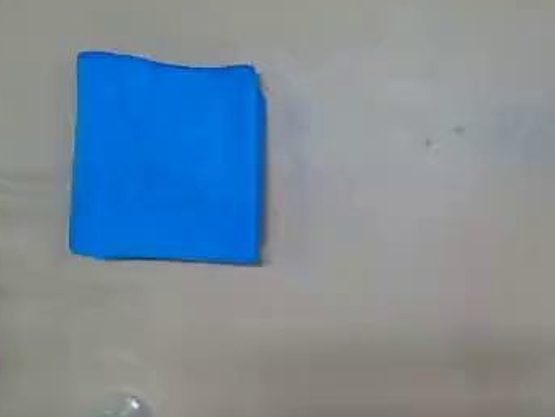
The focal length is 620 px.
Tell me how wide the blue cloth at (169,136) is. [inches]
6.9 inches
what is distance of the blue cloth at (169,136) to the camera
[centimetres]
57.8 centimetres
